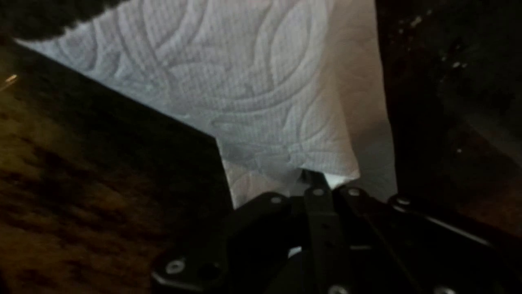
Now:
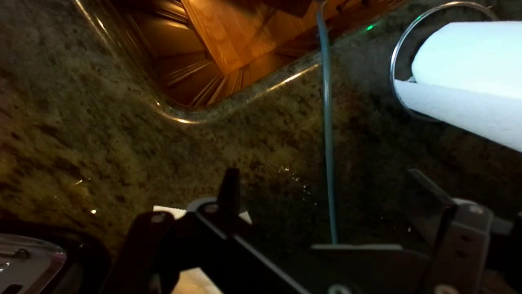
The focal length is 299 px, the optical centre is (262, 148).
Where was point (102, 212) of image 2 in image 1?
out of view
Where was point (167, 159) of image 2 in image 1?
out of view
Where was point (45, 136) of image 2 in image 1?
out of view
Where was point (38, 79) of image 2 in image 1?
out of view
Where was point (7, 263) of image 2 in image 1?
out of view
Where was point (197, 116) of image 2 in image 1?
out of view
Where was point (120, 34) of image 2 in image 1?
out of view
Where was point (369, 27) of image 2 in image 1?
out of view
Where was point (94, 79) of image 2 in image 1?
out of view
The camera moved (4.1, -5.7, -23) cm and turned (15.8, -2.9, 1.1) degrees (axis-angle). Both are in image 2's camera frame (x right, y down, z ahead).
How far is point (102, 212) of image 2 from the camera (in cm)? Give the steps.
In image 1: out of view, so can't triangulate
Estimated depth ~ 37.0 cm
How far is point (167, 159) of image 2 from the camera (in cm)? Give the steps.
In image 1: out of view, so can't triangulate
Estimated depth ~ 35.1 cm
